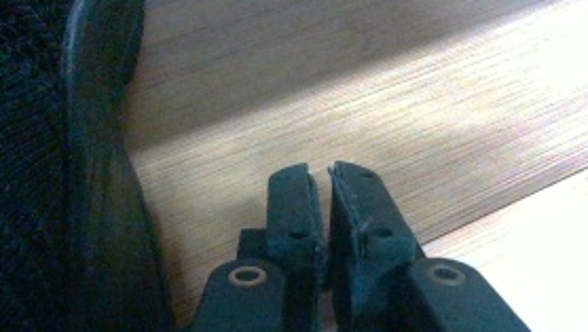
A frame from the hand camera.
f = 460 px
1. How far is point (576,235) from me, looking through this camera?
From the look of it, point (576,235) is 11.4 cm from the camera.
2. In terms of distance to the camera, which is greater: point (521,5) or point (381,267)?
Comparing point (381,267) and point (521,5), the more distant object is point (521,5).
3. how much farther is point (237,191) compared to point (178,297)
Depth-wise, point (237,191) exceeds point (178,297) by 2.6 cm.
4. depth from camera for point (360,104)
The range from the camera to point (360,104) is 13.9 cm.
